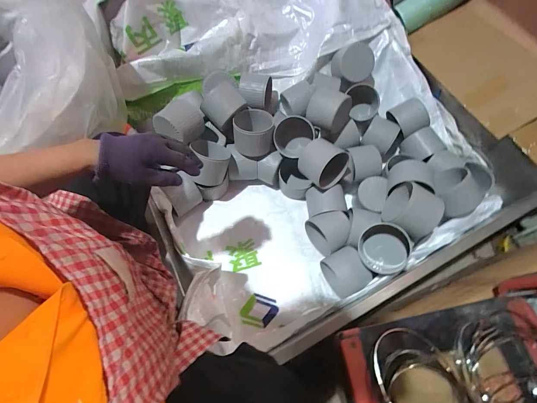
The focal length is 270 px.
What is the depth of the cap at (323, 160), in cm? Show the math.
Endpoints: (301, 152), (343, 175)
True size ≈ 13.0 cm
Size in pixels = √((343 - 301)² + (175 - 152)²) = 48 px
Depth = focal length · true size / size in pixels = 270 · 13.0 / 48 = 73.1 cm
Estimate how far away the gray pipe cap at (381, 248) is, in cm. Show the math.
Endpoints: (357, 248), (412, 248)
True size ≈ 12.7 cm
Size in pixels = 412 - 357 = 55 px
Depth = focal length · true size / size in pixels = 270 · 12.7 / 55 = 62.3 cm
